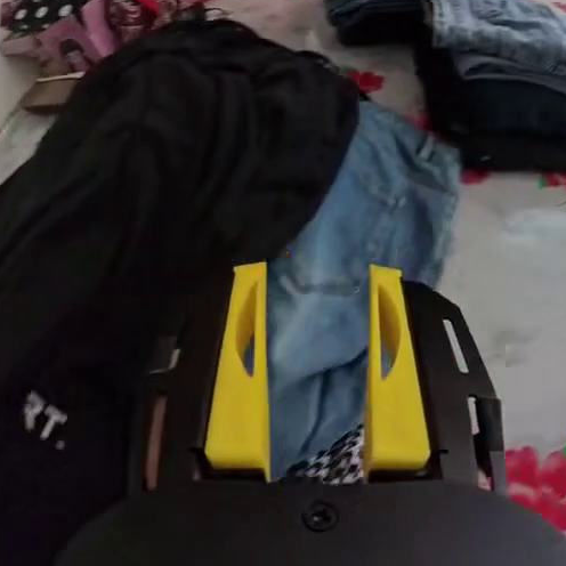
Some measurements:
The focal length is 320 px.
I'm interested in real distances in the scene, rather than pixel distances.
Please determine how far apart pixel 310,74 and pixel 501,340 are. About 295 millimeters.
how far away is pixel 515,121 from the camera in this shot About 261 millimeters.
how far away is pixel 235,219 from the camera in this shot About 197 millimeters.
In terms of distance from the camera, does pixel 310,74 exceed pixel 483,260? No.
Pixel 427,42: how much farther than pixel 501,340? About 83 millimeters.
How far does the camera sit from pixel 69,407? About 159 millimeters.
Judging from the image, how far is pixel 69,407 from pixel 427,42? About 540 millimeters.
Distance of pixel 515,121 relative to pixel 483,260? About 163 millimeters.
